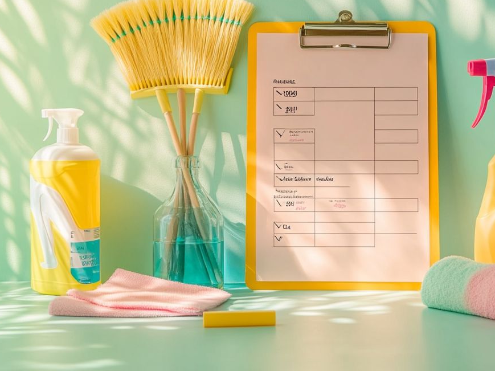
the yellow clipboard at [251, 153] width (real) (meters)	0.23
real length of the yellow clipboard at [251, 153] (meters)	0.33
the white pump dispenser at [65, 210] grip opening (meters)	0.08
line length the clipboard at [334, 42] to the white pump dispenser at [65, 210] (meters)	0.36
